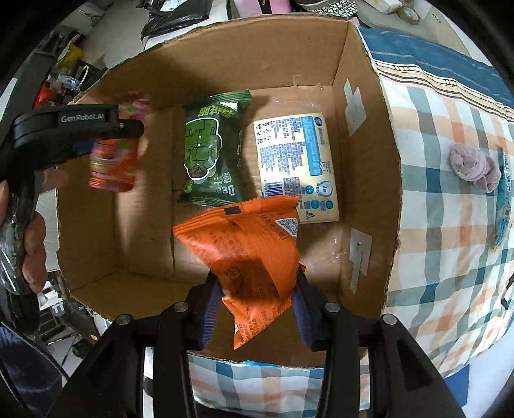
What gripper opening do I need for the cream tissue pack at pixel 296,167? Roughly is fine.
The cream tissue pack at pixel 296,167: about 6 centimeters.

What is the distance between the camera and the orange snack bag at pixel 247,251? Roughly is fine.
Depth: 9 centimeters.

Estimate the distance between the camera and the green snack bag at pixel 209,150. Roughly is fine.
I'd say 17 centimeters.

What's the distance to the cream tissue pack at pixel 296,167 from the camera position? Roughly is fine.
Maybe 15 centimeters.

